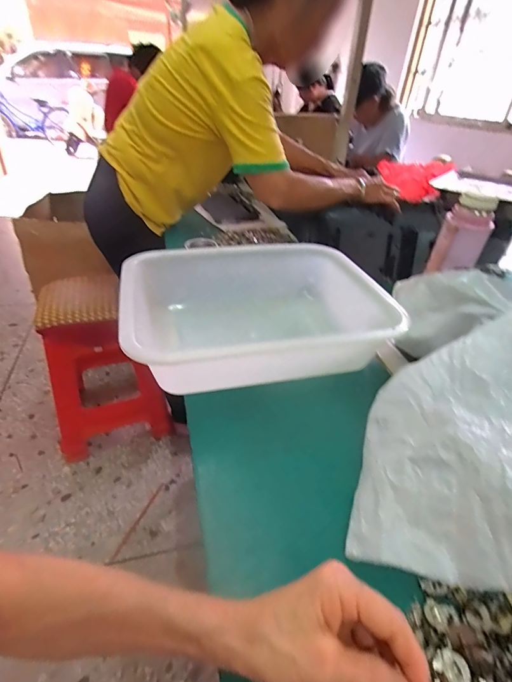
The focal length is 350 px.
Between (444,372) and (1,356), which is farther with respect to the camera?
(1,356)

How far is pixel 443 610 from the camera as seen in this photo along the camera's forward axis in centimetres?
28.2

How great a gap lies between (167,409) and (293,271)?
868mm

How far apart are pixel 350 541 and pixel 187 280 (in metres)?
0.45

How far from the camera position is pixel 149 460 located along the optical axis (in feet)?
4.19

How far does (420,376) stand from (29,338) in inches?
77.52

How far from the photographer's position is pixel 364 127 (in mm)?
2052

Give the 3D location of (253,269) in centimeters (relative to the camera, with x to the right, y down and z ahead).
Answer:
(-0.5, -12.8, 63.2)

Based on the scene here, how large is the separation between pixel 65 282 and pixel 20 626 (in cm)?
114.7

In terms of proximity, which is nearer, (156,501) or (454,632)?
(454,632)

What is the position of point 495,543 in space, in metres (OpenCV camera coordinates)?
(0.179, 0.152, 0.265)

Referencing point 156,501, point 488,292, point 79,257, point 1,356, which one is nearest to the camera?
point 488,292

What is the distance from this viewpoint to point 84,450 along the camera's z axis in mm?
1286

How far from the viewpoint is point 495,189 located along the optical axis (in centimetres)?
109.3

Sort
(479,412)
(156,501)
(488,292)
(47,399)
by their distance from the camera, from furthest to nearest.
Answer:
(47,399)
(156,501)
(488,292)
(479,412)

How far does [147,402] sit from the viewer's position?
1290 millimetres

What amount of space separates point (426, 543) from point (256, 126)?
0.77 meters

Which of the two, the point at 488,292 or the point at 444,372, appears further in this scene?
the point at 488,292

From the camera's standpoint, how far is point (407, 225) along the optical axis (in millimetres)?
819

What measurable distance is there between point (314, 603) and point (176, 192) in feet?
2.77

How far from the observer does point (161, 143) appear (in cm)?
78.1

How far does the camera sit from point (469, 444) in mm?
297

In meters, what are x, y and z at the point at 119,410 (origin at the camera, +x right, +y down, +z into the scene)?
(-0.492, 0.251, 1.274)
